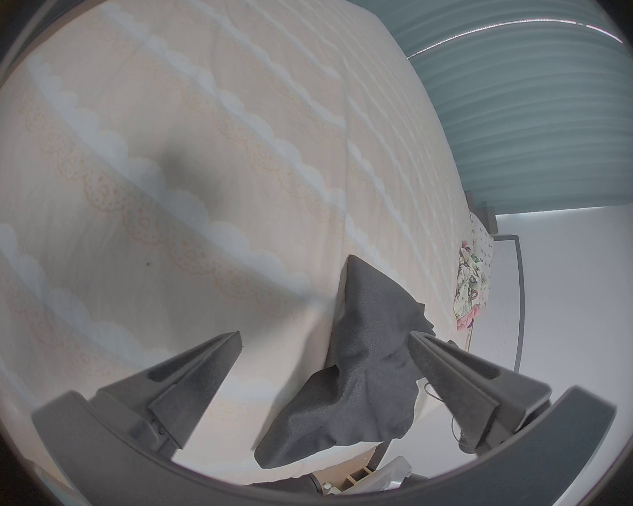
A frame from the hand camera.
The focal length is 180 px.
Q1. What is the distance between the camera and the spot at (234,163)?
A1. 0.100 m.

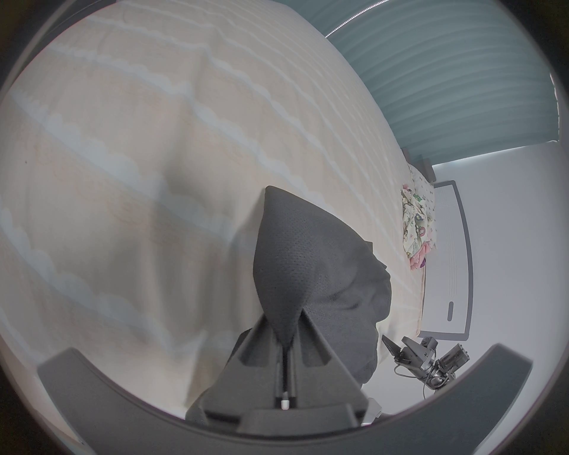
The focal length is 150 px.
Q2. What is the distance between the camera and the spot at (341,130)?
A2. 0.250 m.

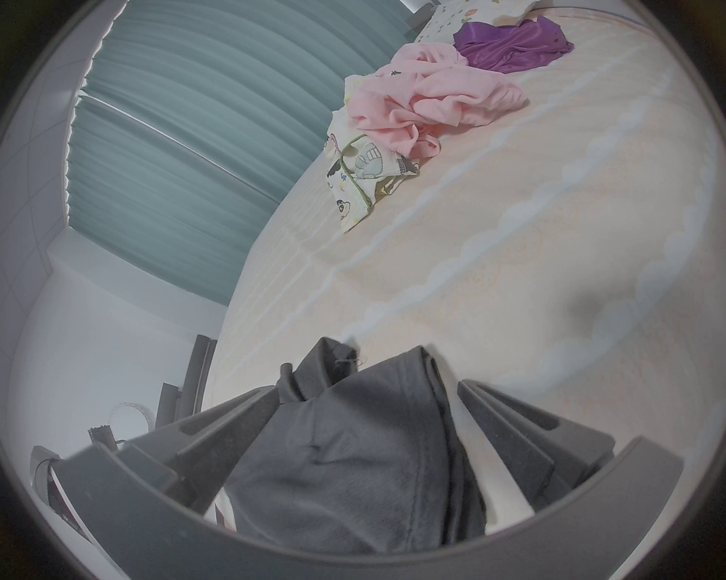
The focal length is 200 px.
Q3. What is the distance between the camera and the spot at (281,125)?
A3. 1.029 m.

